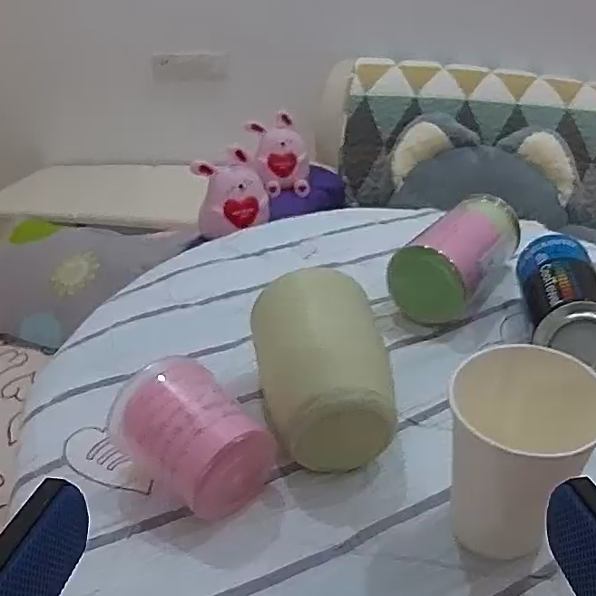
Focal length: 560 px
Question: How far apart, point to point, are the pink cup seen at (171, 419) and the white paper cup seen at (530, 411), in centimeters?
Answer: It comes to 17.3 centimeters.

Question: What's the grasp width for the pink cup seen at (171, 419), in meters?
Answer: I'd estimate 0.054 meters.

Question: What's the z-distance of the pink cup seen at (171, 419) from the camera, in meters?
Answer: Maybe 0.260 meters.

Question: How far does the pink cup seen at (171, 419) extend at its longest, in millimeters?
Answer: Around 87 millimeters, longest side.

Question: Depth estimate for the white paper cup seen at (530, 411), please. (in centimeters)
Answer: Roughly 25.4 centimeters.

